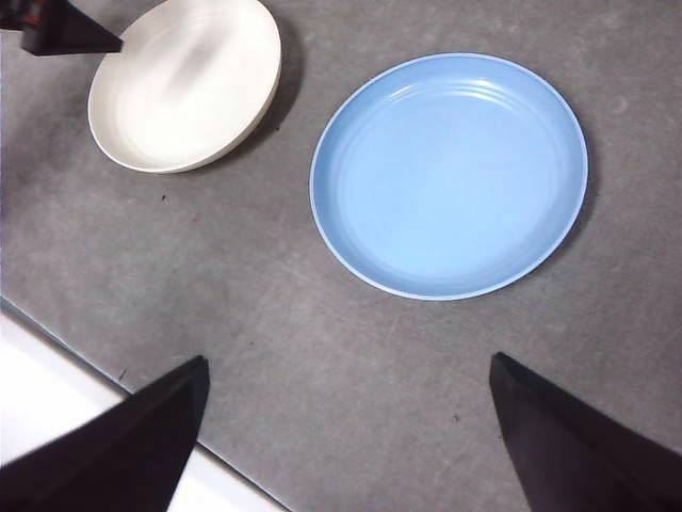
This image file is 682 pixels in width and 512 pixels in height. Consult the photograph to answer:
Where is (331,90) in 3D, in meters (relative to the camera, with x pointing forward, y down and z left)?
(0.431, -0.147, 0.016)

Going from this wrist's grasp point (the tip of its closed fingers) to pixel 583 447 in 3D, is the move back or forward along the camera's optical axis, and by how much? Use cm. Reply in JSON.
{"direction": "back", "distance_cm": 4.2}

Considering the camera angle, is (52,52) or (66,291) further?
(66,291)

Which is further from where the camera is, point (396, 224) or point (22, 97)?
point (22, 97)

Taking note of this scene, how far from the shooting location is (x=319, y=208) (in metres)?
0.373

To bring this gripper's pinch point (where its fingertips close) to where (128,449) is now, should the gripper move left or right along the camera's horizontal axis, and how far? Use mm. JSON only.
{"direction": "left", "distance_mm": 40}

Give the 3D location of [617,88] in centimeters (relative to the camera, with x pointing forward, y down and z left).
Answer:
(36.6, -12.6, -20.3)

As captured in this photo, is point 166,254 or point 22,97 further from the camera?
point 22,97

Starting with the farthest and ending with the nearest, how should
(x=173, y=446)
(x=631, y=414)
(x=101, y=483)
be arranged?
(x=631, y=414)
(x=173, y=446)
(x=101, y=483)

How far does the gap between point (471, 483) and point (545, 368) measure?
0.287 feet

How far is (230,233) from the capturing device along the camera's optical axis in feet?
1.345

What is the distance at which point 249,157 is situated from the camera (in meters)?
0.430

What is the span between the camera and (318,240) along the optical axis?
0.388 m

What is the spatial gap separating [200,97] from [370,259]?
242 mm

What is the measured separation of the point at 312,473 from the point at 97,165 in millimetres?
355

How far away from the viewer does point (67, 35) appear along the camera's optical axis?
1.282ft

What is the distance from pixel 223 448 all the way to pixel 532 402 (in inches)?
12.07

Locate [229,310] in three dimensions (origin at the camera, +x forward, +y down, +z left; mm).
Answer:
(387, 45, 96)

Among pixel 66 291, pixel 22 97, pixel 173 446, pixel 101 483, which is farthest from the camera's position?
pixel 22 97

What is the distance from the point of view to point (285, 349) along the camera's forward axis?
1.197 feet

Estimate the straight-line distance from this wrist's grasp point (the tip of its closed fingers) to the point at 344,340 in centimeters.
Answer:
23.5

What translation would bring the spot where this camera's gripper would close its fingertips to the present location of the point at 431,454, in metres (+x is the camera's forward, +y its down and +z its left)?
(0.193, 0.102, -0.053)

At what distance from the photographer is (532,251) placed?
0.328 meters

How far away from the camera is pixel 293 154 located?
41.9cm

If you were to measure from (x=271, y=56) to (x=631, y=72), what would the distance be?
299 millimetres

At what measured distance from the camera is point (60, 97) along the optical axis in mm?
520

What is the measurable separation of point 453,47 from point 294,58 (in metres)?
0.146
